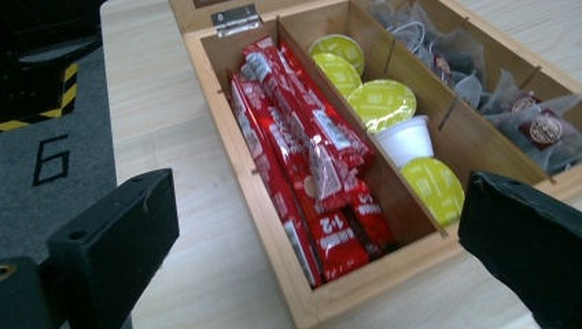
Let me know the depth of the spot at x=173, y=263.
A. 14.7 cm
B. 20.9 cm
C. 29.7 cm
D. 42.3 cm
B
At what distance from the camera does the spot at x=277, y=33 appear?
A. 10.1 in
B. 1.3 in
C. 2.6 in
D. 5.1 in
A
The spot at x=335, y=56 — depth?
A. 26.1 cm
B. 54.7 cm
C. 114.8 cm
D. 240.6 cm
A
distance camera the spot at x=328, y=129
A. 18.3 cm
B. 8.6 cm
A
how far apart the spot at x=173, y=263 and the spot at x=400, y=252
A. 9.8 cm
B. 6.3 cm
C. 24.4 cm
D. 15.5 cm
D
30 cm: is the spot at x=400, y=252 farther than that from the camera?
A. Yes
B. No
B
